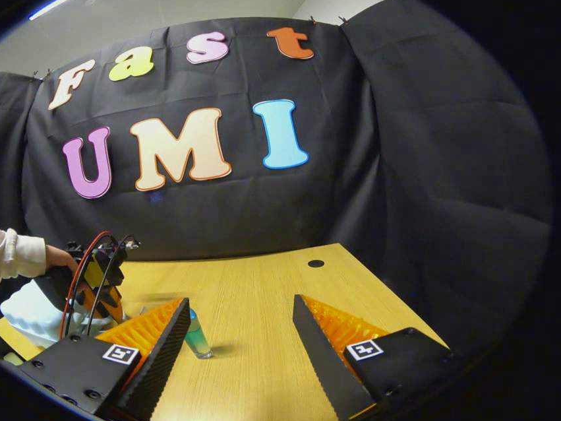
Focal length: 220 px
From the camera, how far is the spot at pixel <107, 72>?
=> 52.2 cm.
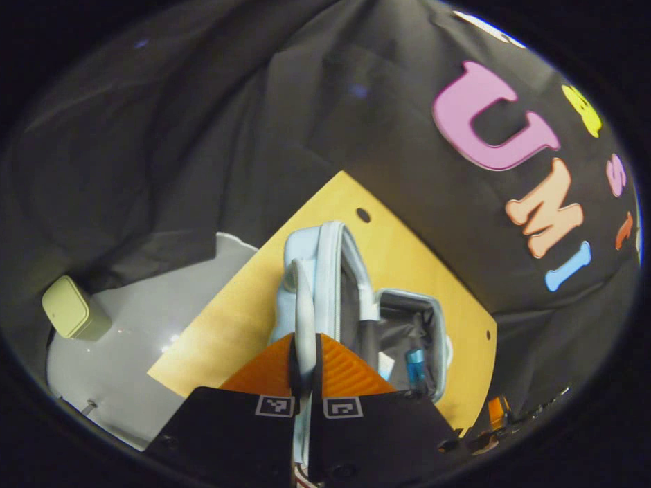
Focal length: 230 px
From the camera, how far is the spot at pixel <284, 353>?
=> 10.7 cm.
